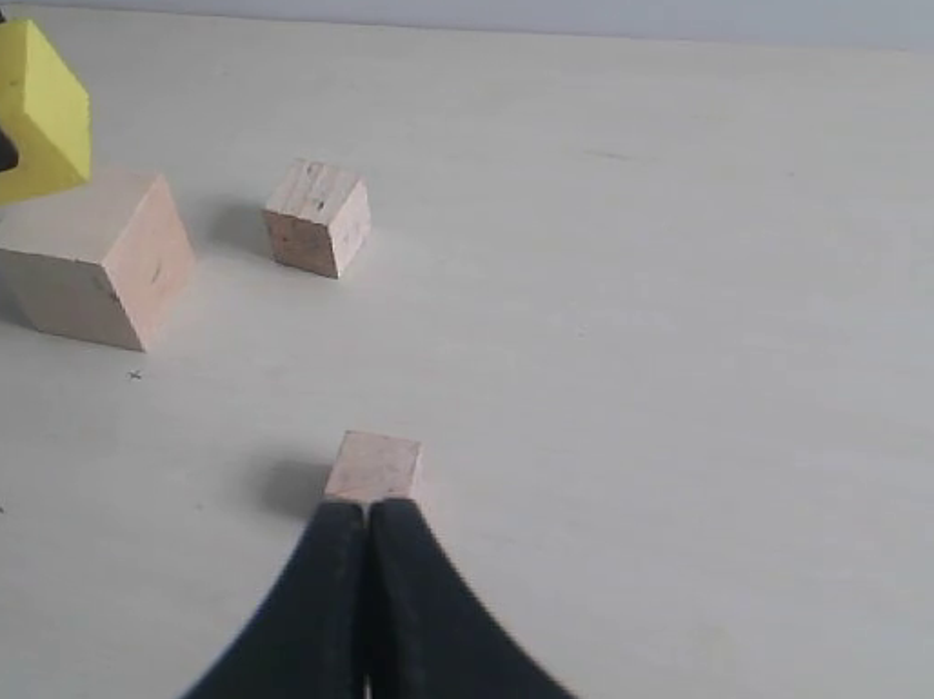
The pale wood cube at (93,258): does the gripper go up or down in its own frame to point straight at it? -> down
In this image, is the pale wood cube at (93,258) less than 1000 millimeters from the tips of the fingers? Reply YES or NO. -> YES
